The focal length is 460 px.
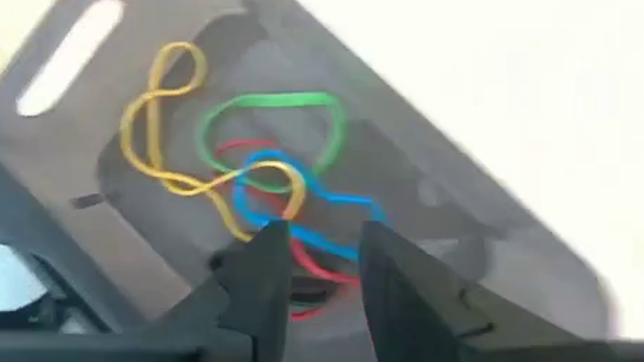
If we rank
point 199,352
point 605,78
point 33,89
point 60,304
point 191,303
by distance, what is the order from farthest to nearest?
point 60,304, point 605,78, point 33,89, point 191,303, point 199,352

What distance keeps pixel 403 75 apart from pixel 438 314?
15.5 cm

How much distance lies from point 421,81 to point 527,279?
0.098 meters

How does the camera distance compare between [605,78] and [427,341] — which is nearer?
[427,341]

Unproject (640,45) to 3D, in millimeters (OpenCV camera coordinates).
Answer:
(129, -55, 197)

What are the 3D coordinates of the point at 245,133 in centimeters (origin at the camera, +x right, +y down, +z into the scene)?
(-3.7, -2.3, 21.6)

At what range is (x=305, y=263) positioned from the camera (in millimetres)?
205

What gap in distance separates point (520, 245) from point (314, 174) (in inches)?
3.74

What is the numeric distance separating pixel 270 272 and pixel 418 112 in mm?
148

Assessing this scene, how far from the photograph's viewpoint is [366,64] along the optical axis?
0.208m

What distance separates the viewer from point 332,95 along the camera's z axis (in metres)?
0.211

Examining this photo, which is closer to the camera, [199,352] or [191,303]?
[199,352]

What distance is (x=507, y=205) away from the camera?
208 millimetres

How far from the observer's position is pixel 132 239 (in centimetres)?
22.6

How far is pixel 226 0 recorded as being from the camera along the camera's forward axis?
21.2cm

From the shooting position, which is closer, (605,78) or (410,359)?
(410,359)

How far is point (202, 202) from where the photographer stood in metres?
0.218

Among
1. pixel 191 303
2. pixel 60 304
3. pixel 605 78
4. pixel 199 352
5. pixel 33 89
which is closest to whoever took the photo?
pixel 199 352

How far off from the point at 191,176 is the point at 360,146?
0.083 metres

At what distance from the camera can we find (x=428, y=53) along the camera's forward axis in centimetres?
20.5

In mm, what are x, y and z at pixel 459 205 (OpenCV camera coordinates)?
(60, 11, 210)

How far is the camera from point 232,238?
0.715ft

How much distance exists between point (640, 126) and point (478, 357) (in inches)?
7.27
